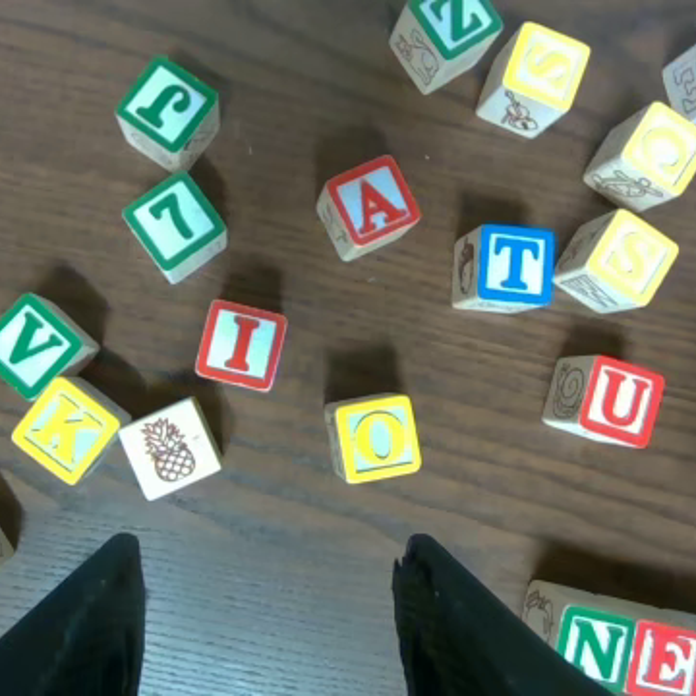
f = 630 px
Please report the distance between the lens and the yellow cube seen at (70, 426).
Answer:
23.3 centimeters.
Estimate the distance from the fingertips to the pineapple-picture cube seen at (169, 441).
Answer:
14.4 centimeters.
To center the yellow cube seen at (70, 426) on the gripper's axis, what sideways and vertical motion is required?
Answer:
7.2 centimeters to the left; 5.6 centimeters down.
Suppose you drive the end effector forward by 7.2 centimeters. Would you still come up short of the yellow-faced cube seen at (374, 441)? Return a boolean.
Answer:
True
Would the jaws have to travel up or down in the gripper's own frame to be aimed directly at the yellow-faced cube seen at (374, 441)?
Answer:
Down.
